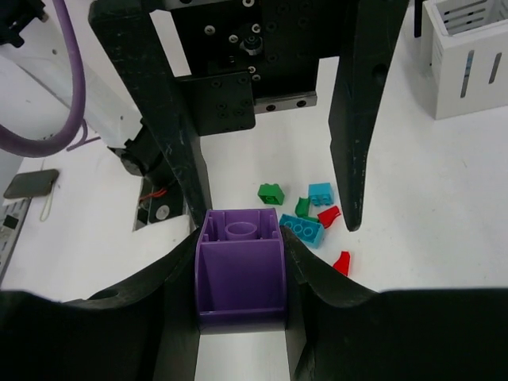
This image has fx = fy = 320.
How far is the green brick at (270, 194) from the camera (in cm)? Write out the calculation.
True span ~ 4.1 cm
Edge pixels: (258, 194), (283, 194)
Span in the image = 283 - 258 = 25 px
Distance from the camera = focal length * true span / span in the image = 320 * 4.1 / 25 = 52.5 cm
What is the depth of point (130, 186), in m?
0.69
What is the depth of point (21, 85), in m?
0.87
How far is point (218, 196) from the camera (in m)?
0.57
